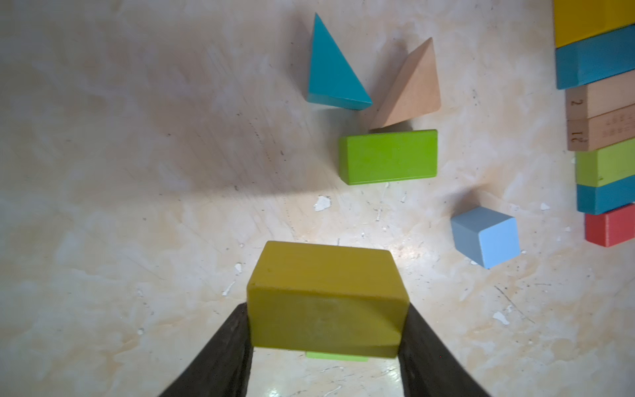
(1) If you ran a tape measure from the lens to each object, which of the small green block at pixel (x=391, y=156) or the larger yellow block at pixel (x=327, y=295) would give the larger reading?
1: the small green block
2: the larger yellow block
Solution: 1: the small green block
(2) Suppose the small green block at pixel (x=391, y=156) and the larger yellow block at pixel (x=327, y=295) traded spots. Would the small green block at pixel (x=391, y=156) then be farther from the camera than the larger yellow block at pixel (x=327, y=295)?
1: no
2: yes
Solution: 1: no
(3) Suppose you tipped the photo onto its side so its top edge faced right. Which of the larger yellow block at pixel (x=327, y=295) or the small green block at pixel (x=391, y=156) would sit nearer the left edge?
1: the small green block
2: the larger yellow block
Solution: 2: the larger yellow block
